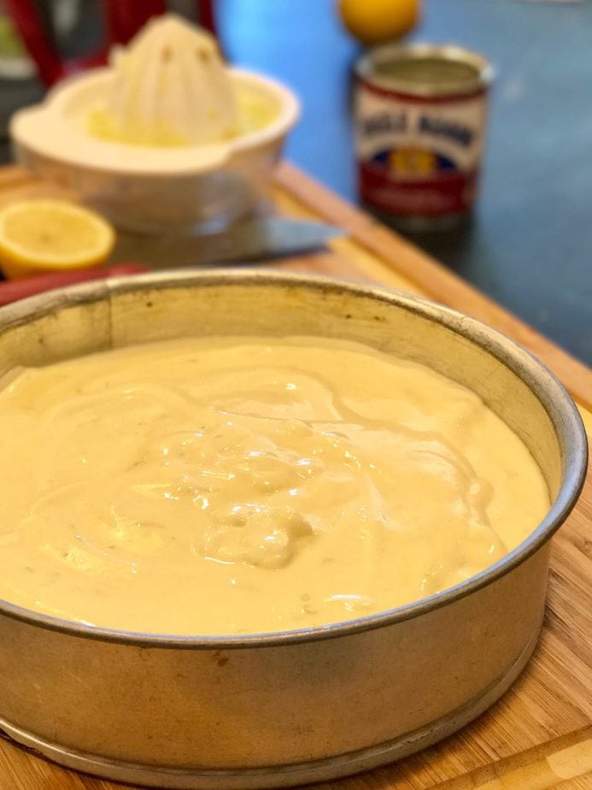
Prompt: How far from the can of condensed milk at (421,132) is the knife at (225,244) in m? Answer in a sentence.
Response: The real-world distance between the knife at (225,244) and the can of condensed milk at (421,132) is approximately 0.119 m.

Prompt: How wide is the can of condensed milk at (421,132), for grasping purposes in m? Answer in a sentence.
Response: The span of the can of condensed milk at (421,132) from edge to edge is 0.067 m.

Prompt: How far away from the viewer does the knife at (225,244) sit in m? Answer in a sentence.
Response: Measured from the camera, the knife at (225,244) is 0.831 m away.

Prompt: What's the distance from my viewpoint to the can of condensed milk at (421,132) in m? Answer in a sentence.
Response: The image puts the can of condensed milk at (421,132) at a depth of 0.857 m.

